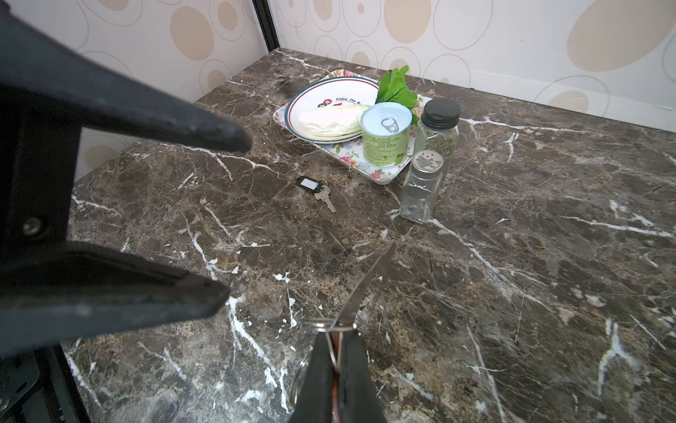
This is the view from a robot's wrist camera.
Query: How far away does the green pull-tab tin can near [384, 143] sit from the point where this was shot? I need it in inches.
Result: 13.4 inches.
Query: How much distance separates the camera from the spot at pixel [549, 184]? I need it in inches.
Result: 12.9 inches.
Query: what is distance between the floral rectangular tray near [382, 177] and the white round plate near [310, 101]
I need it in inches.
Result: 9.7 inches.
